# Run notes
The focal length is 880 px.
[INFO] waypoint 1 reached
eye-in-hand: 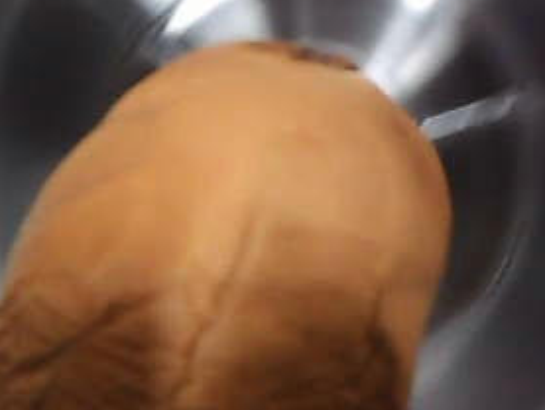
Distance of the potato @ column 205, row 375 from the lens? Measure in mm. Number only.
82

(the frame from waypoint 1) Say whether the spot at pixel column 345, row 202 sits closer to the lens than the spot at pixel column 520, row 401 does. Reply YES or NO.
YES

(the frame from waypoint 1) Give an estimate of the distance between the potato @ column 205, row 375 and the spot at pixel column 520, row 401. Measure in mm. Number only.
113

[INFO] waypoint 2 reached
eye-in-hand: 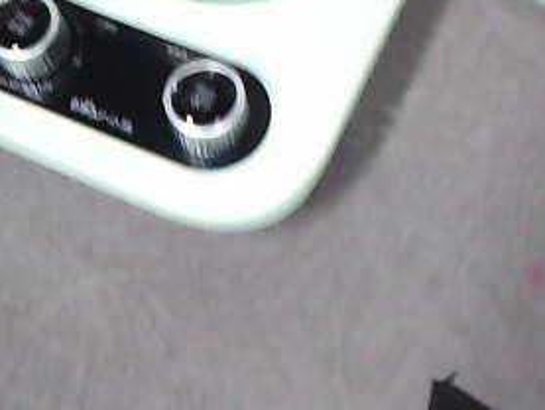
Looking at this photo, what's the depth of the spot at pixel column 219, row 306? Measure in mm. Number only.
398

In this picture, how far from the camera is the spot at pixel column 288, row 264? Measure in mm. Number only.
403

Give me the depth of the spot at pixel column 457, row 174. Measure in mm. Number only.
415

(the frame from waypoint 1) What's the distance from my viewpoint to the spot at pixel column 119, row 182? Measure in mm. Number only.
89

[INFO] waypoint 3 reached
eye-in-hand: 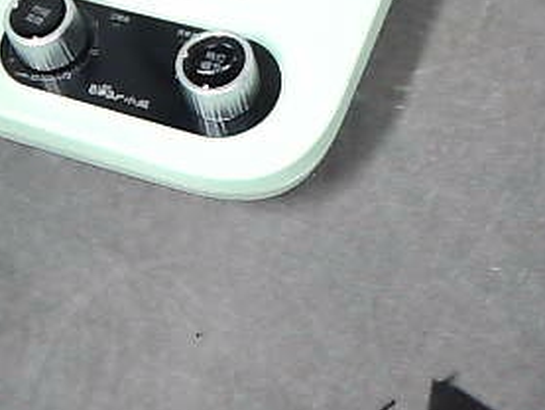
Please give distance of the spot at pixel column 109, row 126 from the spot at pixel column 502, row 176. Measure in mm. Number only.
177

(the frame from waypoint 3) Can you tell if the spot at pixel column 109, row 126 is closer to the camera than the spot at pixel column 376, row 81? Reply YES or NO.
YES

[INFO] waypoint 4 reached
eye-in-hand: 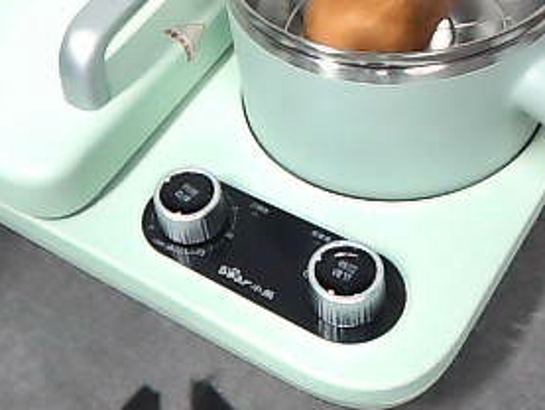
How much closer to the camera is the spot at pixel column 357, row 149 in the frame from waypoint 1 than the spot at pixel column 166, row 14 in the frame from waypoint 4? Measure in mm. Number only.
367

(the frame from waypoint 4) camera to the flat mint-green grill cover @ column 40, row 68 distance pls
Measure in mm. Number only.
456

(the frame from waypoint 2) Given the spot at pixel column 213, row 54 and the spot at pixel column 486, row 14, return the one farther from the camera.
spot at pixel column 486, row 14

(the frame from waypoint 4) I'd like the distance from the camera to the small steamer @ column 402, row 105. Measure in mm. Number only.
379

